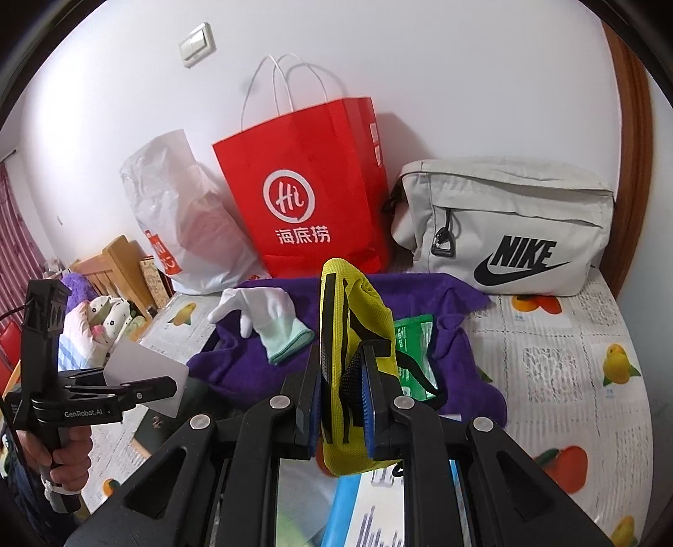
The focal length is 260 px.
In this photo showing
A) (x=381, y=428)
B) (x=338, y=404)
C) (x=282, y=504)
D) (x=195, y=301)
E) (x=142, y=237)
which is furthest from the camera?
(x=142, y=237)

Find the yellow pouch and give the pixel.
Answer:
(353, 336)

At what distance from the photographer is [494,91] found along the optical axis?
26.2cm

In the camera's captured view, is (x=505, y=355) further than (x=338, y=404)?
Yes

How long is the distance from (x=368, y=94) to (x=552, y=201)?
315mm

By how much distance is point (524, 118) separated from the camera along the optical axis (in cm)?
27.0

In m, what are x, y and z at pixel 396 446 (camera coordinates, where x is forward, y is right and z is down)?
(0.064, 0.016, 0.046)

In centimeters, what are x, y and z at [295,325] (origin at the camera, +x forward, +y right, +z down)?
(35.1, -6.4, 5.4)

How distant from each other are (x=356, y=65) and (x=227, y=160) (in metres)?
0.257

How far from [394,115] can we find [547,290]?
1.159 feet

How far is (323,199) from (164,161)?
10.92 inches

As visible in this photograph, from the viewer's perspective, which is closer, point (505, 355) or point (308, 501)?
point (308, 501)

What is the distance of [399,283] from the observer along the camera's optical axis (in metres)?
0.355

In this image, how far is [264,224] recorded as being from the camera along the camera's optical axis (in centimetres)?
40.5

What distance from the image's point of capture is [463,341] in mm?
250

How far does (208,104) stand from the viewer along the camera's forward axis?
0.385 meters

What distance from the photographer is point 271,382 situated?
0.981 feet

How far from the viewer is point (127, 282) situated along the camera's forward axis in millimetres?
749
